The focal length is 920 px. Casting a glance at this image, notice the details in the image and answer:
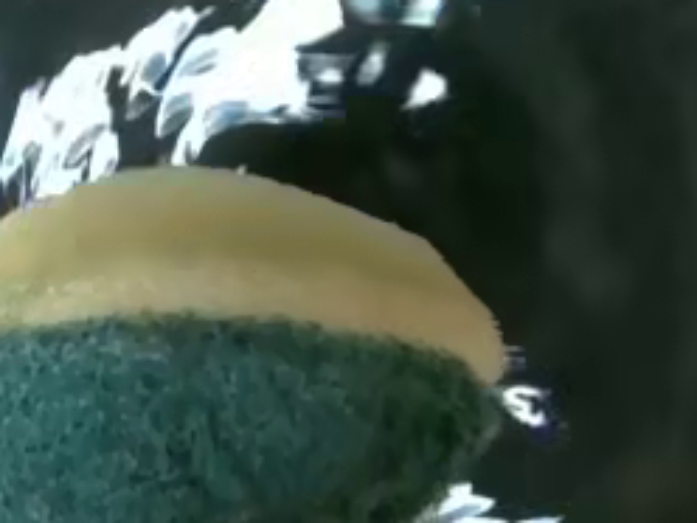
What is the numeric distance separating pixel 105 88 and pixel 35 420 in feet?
0.352

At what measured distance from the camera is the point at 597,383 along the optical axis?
171mm

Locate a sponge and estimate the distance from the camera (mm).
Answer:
(167, 411), 67 mm

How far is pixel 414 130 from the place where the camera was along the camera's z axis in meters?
0.163

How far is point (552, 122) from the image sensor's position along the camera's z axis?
162mm

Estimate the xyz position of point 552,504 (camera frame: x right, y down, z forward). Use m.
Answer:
(0.035, 0.044, 0.177)

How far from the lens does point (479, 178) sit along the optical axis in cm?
16.4

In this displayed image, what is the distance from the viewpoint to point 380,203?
0.165 metres

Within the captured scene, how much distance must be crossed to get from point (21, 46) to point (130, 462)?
4.62 inches

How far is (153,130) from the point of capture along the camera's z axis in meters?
0.163

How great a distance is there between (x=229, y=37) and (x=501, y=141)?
0.164 feet

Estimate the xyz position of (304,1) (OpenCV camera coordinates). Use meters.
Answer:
(-0.008, -0.045, 0.158)

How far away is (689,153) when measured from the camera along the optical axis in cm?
16.2

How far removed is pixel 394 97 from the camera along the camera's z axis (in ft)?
0.531

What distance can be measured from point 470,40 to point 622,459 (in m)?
0.078
